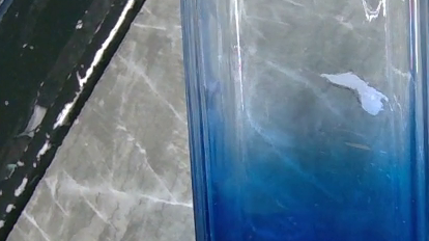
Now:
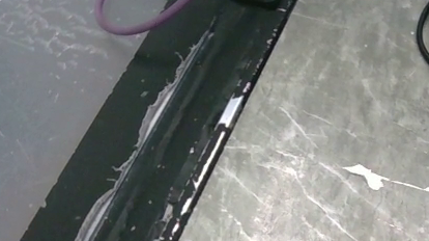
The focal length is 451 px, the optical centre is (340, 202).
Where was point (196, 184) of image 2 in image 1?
[82, 81]
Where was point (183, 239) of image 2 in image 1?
[54, 168]
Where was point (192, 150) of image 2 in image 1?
[79, 24]
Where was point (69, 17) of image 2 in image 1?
out of view
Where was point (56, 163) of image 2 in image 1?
out of view
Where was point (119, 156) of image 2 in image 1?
out of view
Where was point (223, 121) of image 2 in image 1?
out of view
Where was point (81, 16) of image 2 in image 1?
out of view
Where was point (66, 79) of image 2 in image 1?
out of view
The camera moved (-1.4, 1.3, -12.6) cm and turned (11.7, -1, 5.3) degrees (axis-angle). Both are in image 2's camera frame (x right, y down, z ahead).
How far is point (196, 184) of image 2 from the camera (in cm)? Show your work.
Match in image 1: (82, 81)
Lens distortion: small
Without the rotation = (82, 81) rotated by (-11.7, 1, -5.3) degrees = (94, 199)
Parallax in x = 94 - 196 = -102 px
Pixels from centre = 94 - 340 = -246 px
Depth = (focal length × move right - pixels from centre × move ahead) / parallax = (451 × (-1.4) - (-246) × (-12.6)) / (-102) = (-631.4 - 3099.6) / (-102) = -3731 / (-102) = 36.6 cm
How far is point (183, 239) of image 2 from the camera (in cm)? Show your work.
Match in image 1: (54, 168)
Lens distortion: small
Without the rotation = (54, 168) rotated by (-11.7, 1, -5.3) degrees = (64, 287)
Parallax in x = 64 - 183 = -119 px
Pixels from centre = 64 - 340 = -276 px
Depth = (focal length × move right - pixels from centre × move ahead) / parallax = (451 × (-1.4) - (-276) × (-12.6)) / (-119) = (-631.4 - 3477.6) / (-119) = -4109 / (-119) = 34.5 cm
